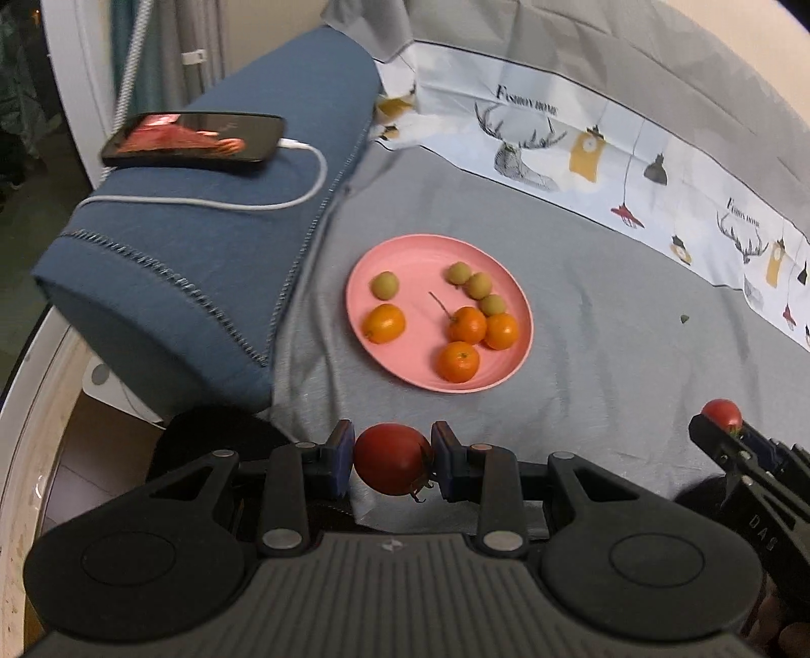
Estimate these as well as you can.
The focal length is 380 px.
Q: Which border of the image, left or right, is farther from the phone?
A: Right.
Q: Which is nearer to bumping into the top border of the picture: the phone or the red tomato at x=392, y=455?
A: The phone.
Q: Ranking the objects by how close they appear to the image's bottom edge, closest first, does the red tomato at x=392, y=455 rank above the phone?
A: Yes.
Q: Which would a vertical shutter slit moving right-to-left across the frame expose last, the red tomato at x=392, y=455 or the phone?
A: The phone.
